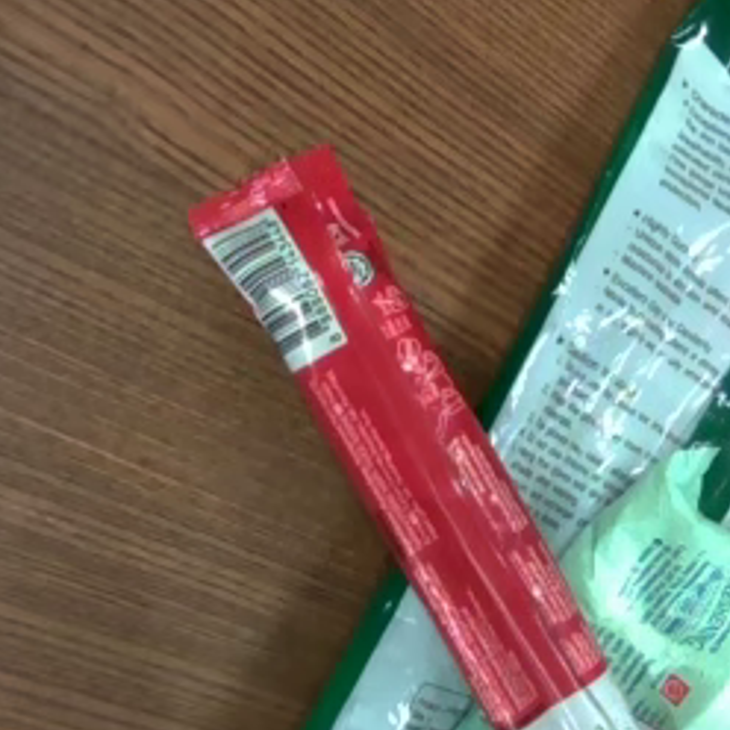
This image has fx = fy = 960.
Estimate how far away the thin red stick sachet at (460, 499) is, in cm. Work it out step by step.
Physical size ≈ 2.7 cm
Endpoints: (390, 540), (505, 474)
Size in the image = √((505 - 390)² + (540 - 474)²) = 133 px
Depth = focal length × physical size / size in the image = 960 × 2.7 / 133 = 19.5 cm
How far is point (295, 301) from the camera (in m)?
0.190
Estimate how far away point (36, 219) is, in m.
0.182
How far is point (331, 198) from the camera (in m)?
0.193
